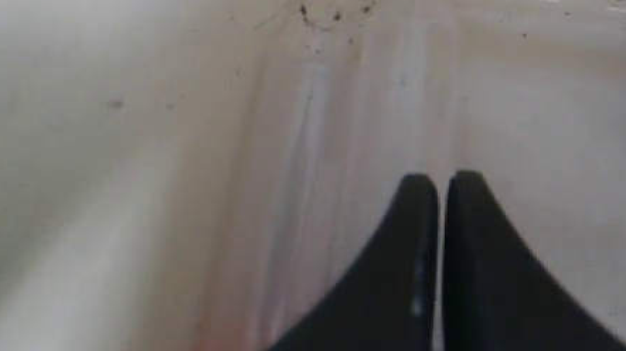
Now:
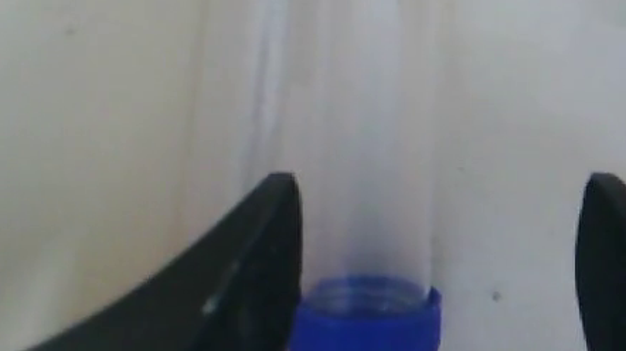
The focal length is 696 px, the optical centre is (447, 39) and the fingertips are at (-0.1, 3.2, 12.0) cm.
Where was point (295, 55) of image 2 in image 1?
[328, 135]
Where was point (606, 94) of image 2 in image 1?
[592, 184]
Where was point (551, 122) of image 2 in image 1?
[544, 205]
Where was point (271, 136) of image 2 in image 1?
[304, 206]
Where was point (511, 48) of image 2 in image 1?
[514, 140]
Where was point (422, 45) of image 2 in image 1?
[439, 133]
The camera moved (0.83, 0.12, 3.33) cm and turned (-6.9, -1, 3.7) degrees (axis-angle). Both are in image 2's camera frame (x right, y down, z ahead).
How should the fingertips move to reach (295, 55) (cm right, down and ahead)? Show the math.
In image 1: (328, 135)
Lens distortion: small
With the camera's turn undone = (328, 135) rotated by (6.9, 1, -3.7) degrees = (345, 57)
Parallax in x = 345 - 295 = 50 px
Pixels from centre = 345 - 447 = -102 px
Depth = (focal length * move right - pixels from centre * move ahead) / parallax = (696 * 0.83 - (-102) * 3.33) / 50 = (577.68 - (-339.66)) / 50 = 917.34 / 50 = 18.3 cm
Right of the camera = (x - centre x) * depth / focal length = (295 - 447) * 18.3 / 696 = -4.0 cm
Down from the camera = (y - centre y) * depth / focal length = (55 - 39) * 18.3 / 696 = 0.4 cm
From the fingertips = (right, down, depth) - fingertips = (-4.0, 0.4, 18.3) - (-0.1, 3.2, 12.0) = (-3.9, -2.8, 6.3) cm
Is that point where the fingertips would close? no
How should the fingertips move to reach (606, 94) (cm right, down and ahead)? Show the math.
In image 1: (592, 184)
Lens distortion: small
With the camera's turn undone = (592, 184) rotated by (6.9, 1, -3.7) degrees = (608, 89)
Parallax in y = 89 - 94 = -5 px, too small to triangulate
Estimated depth ≈ 17.8 cm
Right of the camera = (x - centre x) * depth / focal length = (606 - 447) * 17.8 / 696 = 4.1 cm
Down from the camera = (y - centre y) * depth / focal length = (94 - 39) * 17.8 / 696 = 1.4 cm
From the fingertips = (right, down, depth) - fingertips = (4.1, 1.4, 17.8) - (-0.1, 3.2, 12.0) = (4.2, -1.8, 5.8) cm
Is that point where the fingertips would close? no
